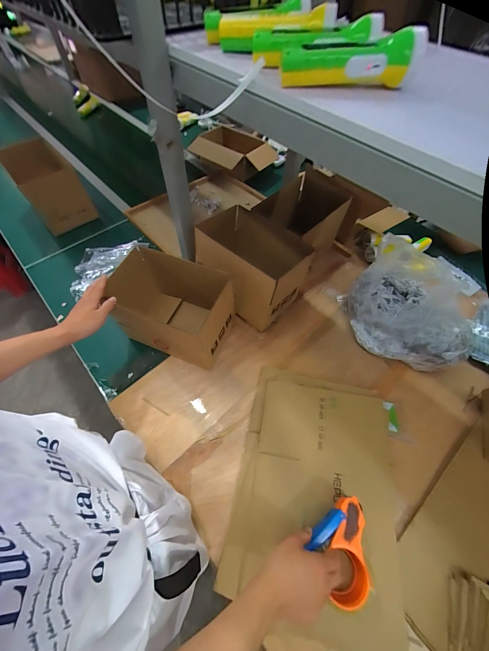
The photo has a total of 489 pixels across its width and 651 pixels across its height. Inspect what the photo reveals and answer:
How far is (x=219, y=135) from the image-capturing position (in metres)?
1.201

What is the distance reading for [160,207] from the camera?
1.035 meters

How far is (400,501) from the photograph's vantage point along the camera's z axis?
21.32 inches

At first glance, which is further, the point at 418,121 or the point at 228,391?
the point at 228,391

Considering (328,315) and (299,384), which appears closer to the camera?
(299,384)

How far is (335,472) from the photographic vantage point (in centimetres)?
55.5

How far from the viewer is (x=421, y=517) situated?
1.718 ft

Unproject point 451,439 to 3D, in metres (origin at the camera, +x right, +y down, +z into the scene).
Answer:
(0.488, 0.269, 0.608)

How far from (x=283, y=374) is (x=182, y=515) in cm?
37.0

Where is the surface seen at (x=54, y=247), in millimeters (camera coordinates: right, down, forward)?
(-699, -288, 949)

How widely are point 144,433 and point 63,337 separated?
286 millimetres

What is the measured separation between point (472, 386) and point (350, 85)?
760 mm

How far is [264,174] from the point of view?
1245mm

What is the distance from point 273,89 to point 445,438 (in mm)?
777

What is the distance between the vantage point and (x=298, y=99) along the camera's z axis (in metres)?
0.337

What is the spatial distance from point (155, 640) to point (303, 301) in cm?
74.7

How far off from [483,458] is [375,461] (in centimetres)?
24.1

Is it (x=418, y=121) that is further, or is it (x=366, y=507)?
(x=366, y=507)

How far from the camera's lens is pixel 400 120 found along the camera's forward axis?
33.4cm

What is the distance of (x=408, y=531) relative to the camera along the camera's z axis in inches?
20.15

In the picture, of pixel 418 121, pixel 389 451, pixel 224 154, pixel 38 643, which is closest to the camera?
pixel 38 643

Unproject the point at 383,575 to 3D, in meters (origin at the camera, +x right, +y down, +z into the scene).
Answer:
(0.259, 0.468, 0.481)

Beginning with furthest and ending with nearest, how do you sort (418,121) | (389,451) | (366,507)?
(389,451) → (366,507) → (418,121)
